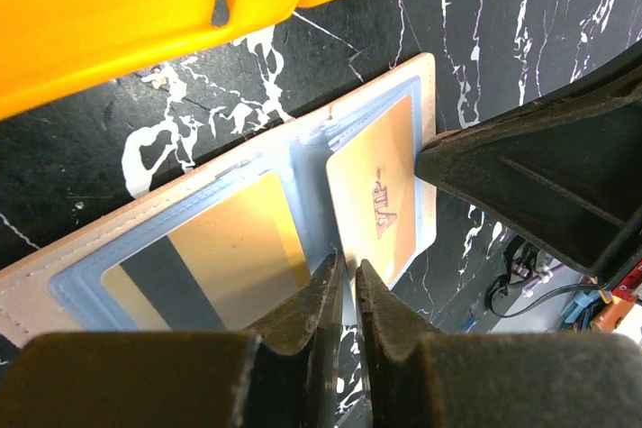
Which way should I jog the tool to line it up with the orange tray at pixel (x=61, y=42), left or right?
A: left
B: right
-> A: left
